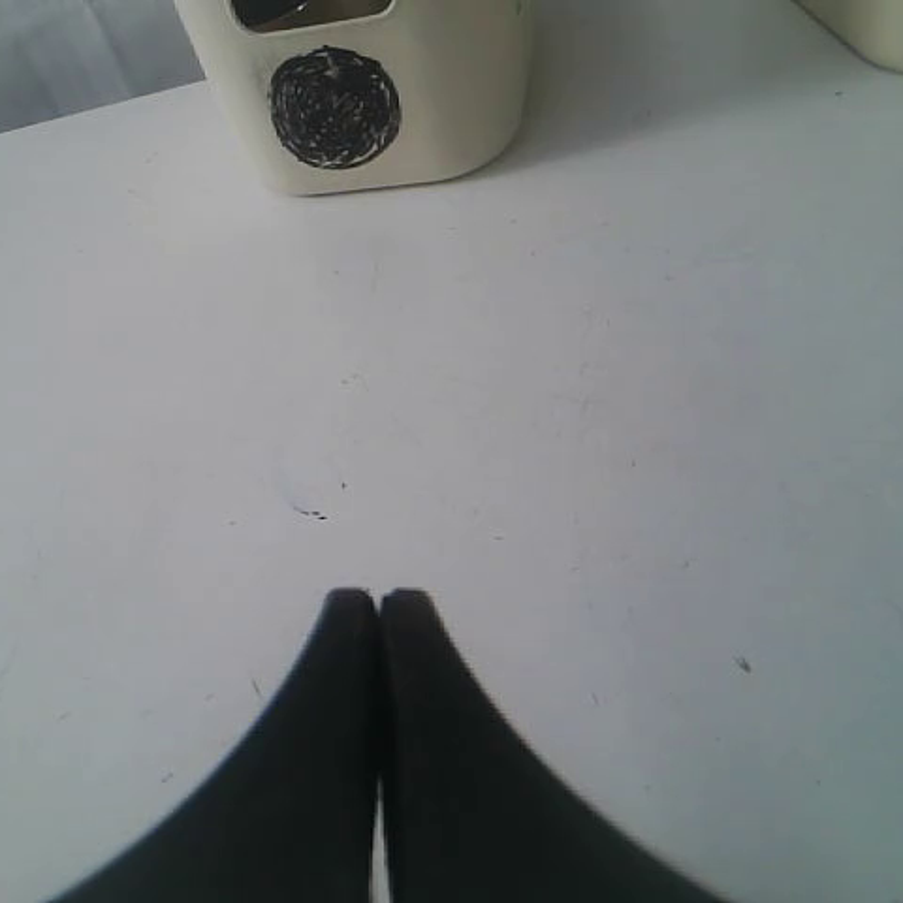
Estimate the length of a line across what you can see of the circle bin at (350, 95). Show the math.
Real size: about 15.5 cm
Opposite edges: (219, 96), (523, 96)
Apparent size = 523 - 219 = 304 px
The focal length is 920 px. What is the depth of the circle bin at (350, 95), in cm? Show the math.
Depth = focal length * real size / apparent size = 920 * 15.5 / 304 = 46.9 cm
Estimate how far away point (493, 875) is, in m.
0.061
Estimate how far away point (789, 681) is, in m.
0.241
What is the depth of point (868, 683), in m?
0.236
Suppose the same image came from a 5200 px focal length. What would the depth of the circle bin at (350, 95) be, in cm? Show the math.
Depth = focal length * real size / apparent size = 5200 * 15.5 / 304 = 265.1 cm
